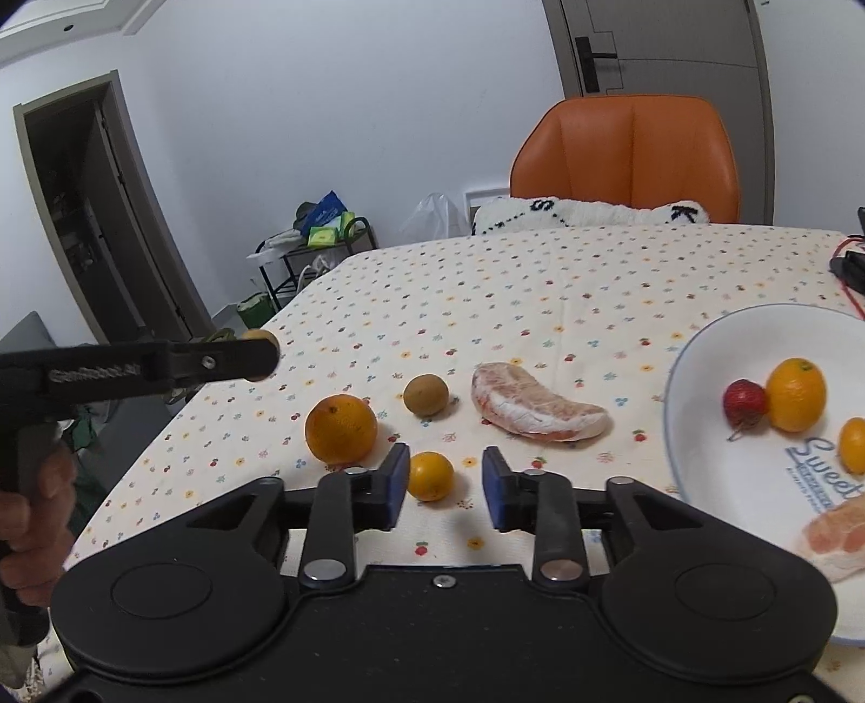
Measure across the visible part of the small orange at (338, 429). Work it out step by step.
Actual span ≈ 4.2 cm
Opposite edges: (305, 429), (377, 429)
Span in pixels = 377 − 305 = 72 px
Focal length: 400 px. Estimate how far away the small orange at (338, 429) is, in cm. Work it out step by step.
Depth = focal length × actual span ÷ span in pixels = 400 × 4.2 ÷ 72 = 23.3 cm
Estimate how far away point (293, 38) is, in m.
1.381
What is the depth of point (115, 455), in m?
0.988
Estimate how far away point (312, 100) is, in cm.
158.0
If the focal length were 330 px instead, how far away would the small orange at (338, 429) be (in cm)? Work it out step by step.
Depth = focal length × actual span ÷ span in pixels = 330 × 4.2 ÷ 72 = 19.2 cm
